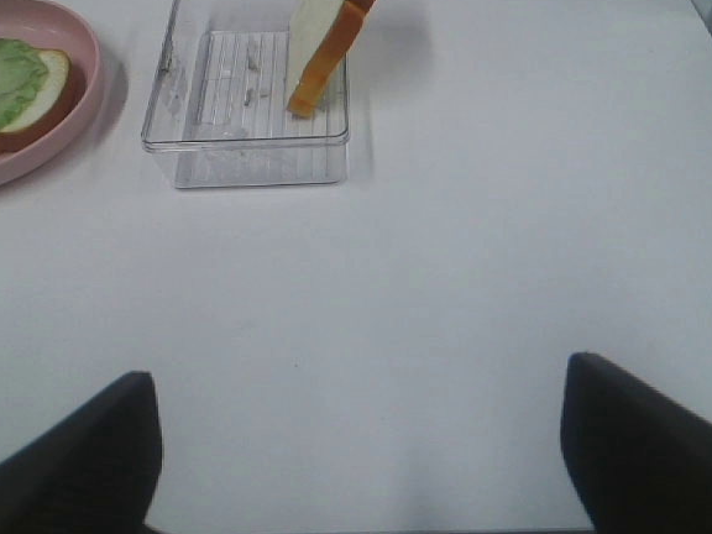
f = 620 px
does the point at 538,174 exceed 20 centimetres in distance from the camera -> Yes.
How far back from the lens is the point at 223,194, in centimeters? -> 42.6
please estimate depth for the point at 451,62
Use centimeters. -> 49.6
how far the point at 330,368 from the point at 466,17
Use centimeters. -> 33.9
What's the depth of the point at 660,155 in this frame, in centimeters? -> 43.8
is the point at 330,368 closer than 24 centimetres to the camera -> No.
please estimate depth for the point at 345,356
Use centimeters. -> 35.9
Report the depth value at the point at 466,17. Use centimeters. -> 52.6
